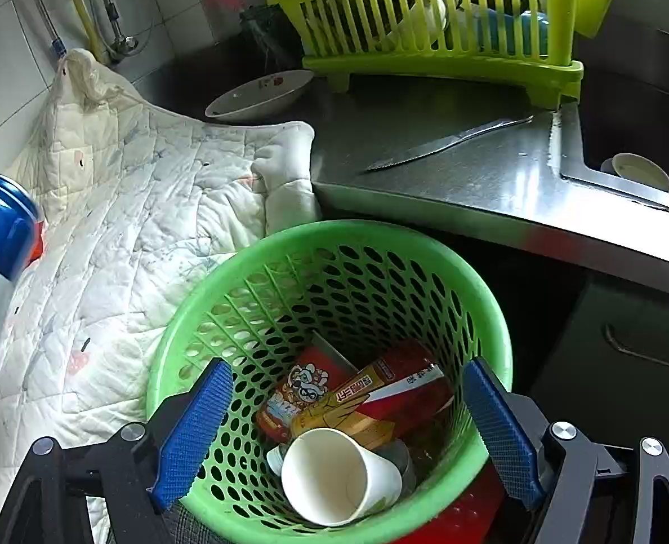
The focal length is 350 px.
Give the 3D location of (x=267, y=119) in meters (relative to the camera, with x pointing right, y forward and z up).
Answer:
(-0.097, 0.458, 0.218)

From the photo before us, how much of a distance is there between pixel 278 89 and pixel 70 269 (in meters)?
0.434

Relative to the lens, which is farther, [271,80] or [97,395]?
[271,80]

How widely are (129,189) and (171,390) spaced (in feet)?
1.015

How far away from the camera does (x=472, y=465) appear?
155mm

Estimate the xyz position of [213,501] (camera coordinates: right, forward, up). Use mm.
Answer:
(-80, 180, -149)

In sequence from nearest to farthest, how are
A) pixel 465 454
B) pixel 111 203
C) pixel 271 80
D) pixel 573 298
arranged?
pixel 465 454 → pixel 573 298 → pixel 111 203 → pixel 271 80

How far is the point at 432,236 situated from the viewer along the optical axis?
28.7cm

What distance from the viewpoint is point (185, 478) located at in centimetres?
7.1

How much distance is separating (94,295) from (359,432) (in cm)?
27.4

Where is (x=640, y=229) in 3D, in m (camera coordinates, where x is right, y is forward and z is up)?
(0.237, 0.189, 0.033)

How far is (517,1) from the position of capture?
24.3cm

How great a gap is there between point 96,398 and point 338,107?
1.438 feet

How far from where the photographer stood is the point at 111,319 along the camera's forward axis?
0.248m

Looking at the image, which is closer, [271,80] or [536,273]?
[536,273]

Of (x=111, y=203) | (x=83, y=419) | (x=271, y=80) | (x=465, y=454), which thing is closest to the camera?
(x=465, y=454)

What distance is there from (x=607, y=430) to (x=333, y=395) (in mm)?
364

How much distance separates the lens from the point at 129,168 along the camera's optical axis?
1.545ft

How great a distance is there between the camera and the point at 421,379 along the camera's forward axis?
10.66 inches

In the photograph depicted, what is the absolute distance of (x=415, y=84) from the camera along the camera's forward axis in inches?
17.39

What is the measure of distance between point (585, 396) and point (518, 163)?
0.274m

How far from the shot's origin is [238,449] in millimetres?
302

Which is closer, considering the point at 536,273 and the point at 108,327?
the point at 108,327
